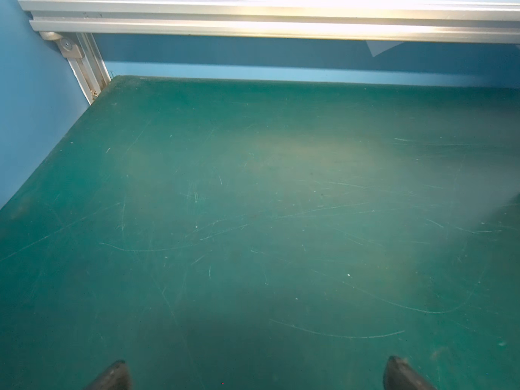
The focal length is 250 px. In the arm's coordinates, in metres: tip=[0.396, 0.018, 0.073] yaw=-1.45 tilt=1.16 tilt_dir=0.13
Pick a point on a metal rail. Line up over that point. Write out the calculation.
Metal rail: at (64, 12)
Spot straight below the gripper: (254, 387)
Error right in the image: about -0.215 m
Error up in the image: about 0.329 m
Image right, in the arm's axes = (cos(yaw), sin(yaw)) = (cos(-1.45), sin(-1.45)) = (0.121, -0.993)
Image up, in the arm's axes = (-sin(yaw), cos(yaw)) = (0.993, 0.121)
Move = error right * image right + error up * image up = -0.215 * (0.121, -0.993) + 0.329 * (0.993, 0.121) = (0.301, 0.253) m
Target = tip + move = (0.396, 0.018) + (0.301, 0.253) = (0.697, 0.271) m
Length of the move = sqrt(0.301^2 + 0.253^2) = 0.393 m
Lined up already (within 0.02 m)? 0.393 >= 0.02, so no
